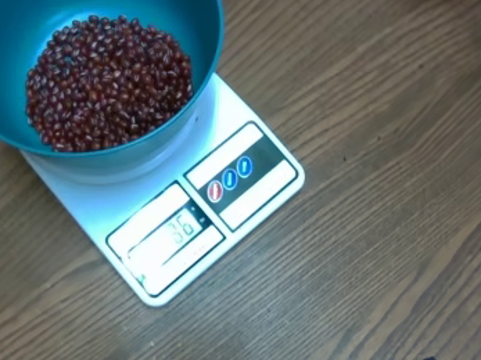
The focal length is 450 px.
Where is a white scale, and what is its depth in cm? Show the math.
Location: (164, 213)
Edge pixels: (88, 233), (245, 104)
Apparent size = sqrt((245 - 88)**2 + (233 - 104)**2) = 203 px
Real size ~ 15.2 cm
Distance = focal length * real size / apparent size = 450 * 15.2 / 203 = 33.7 cm
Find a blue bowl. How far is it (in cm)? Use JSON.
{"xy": [4, 17], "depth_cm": 30.6}
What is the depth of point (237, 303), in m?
0.330
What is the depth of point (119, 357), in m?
0.323
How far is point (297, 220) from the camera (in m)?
0.343
